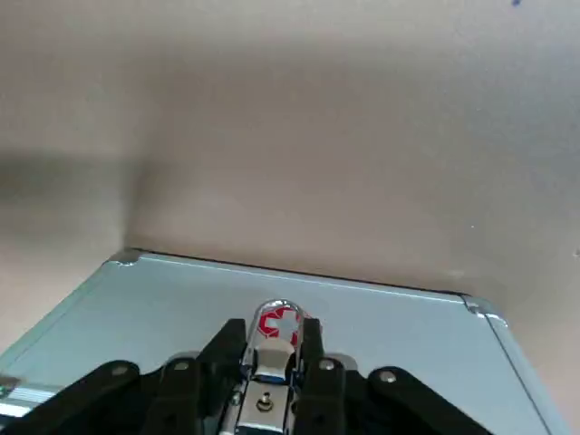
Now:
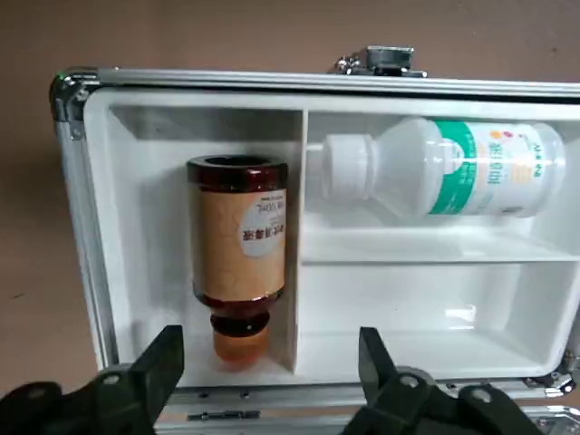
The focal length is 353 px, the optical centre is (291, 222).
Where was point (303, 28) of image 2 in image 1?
[266, 207]
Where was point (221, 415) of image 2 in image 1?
out of view
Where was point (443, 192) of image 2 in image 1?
out of view
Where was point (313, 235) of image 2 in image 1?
out of view
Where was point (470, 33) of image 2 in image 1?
[463, 227]
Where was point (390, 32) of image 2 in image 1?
[364, 218]
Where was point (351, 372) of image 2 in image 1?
out of view
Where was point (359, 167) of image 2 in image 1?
out of view
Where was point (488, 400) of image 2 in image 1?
on the gripper
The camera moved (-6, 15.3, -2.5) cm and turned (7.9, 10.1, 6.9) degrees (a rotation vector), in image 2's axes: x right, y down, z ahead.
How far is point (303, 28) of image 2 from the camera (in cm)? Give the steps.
Match in image 1: (266, 207)
Lens distortion: small
Corrected for the turn = (266, 207) rotated by (-7.9, -10.1, -6.9) degrees = (203, 263)
Shift in y = 263 - 28 = 235 px
Pixels from centre = 263 - 222 = 41 px
Depth = (focal length × move down - pixels from centre × move ahead) / shift = (353 × 15.3 - 41 × (-2.5)) / 235 = (5400.9 - (-102.5)) / 235 = 5503.4 / 235 = 23.4 cm
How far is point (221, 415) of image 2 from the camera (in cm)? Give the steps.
Match in image 1: out of view, so can't triangulate
Depth by eye ≈ 17.7 cm
